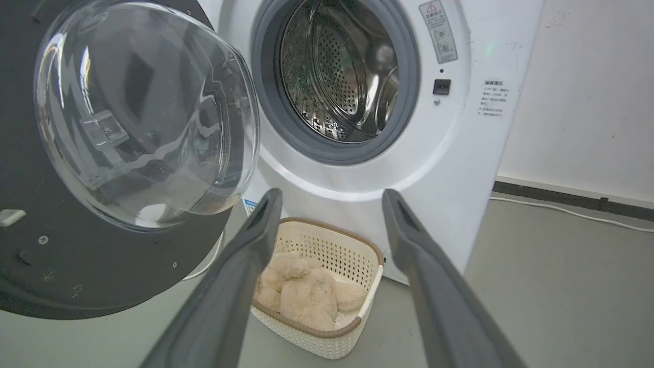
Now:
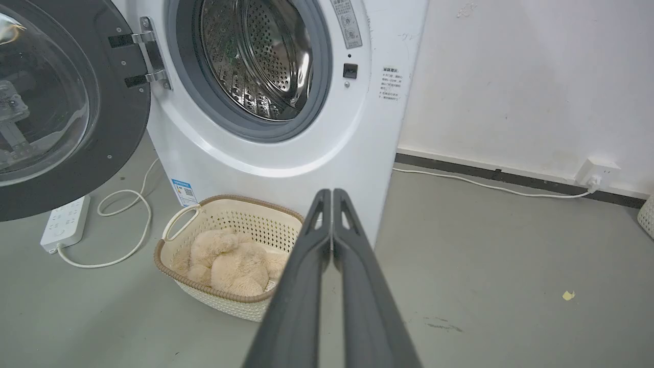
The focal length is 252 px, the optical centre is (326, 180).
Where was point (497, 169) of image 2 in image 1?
[603, 198]
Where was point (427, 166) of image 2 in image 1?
[511, 192]
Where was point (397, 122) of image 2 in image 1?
[499, 141]
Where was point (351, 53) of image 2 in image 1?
[443, 68]
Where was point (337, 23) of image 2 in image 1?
[429, 37]
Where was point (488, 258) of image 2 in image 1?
[602, 308]
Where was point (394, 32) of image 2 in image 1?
[500, 40]
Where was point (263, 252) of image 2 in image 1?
[333, 280]
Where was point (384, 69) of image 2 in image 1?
[486, 83]
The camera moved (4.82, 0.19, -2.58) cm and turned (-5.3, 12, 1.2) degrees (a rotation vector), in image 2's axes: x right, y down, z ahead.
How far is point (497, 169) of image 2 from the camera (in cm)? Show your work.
Same point in image 1: (603, 198)
Lens distortion: too large to triangulate
Estimated depth: about 93.7 cm
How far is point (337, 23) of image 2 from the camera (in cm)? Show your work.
Same point in image 1: (429, 37)
Lens distortion: small
Without the rotation = (429, 37) rotated by (5.3, -12, -1.2) degrees = (372, 13)
Shift in x = 372 - 337 = 35 px
Pixels from centre = 372 - 326 = 46 px
Depth = (focal length * move right - pixels from centre * move ahead) / shift = (252 * 4.82 - 46 * (-2.58)) / 35 = (1214.64 - (-118.68)) / 35 = 1333.32 / 35 = 38.1 cm
